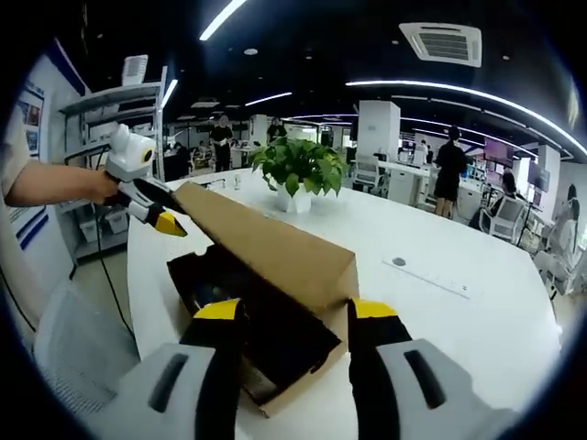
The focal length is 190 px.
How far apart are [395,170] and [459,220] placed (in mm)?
1331

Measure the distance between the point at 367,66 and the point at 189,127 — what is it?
5.774 m

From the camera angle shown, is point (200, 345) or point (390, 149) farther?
point (390, 149)

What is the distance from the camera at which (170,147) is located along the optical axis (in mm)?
5193

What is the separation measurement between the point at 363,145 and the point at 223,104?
189.55 inches

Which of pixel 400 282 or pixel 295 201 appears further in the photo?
pixel 295 201

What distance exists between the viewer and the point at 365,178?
126.99 inches

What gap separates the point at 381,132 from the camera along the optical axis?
4.728m

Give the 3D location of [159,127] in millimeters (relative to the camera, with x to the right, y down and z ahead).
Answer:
(-1480, -978, 1569)

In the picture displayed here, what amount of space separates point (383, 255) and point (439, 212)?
7.990 ft

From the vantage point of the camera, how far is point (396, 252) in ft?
1.673

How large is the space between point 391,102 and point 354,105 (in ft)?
4.081

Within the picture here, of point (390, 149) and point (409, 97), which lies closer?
point (409, 97)

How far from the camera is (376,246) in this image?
0.545 meters

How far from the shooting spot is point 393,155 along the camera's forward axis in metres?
4.917

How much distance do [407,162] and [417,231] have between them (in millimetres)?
4985

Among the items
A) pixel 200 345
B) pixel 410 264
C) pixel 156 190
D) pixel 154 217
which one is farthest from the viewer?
pixel 410 264

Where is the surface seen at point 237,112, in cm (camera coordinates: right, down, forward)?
(-203.9, -374.4, 597.3)

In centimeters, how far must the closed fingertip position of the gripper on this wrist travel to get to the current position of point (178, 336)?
27.6

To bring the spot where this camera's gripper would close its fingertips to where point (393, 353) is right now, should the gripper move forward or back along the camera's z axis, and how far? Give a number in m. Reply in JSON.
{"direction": "back", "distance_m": 0.077}

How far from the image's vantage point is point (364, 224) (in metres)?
0.693

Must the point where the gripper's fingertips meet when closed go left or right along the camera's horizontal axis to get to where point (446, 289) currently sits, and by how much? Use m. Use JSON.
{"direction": "right", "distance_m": 0.362}

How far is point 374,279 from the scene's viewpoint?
1.336 ft

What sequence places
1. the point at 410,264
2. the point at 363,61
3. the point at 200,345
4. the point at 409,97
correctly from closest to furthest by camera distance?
1. the point at 200,345
2. the point at 410,264
3. the point at 363,61
4. the point at 409,97

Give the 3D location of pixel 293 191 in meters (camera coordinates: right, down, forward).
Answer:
(-0.001, -0.084, 0.629)

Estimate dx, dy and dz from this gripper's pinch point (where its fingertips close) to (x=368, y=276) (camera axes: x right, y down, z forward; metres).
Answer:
(0.163, 0.085, 0.288)

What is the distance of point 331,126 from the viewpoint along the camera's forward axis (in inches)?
224.22
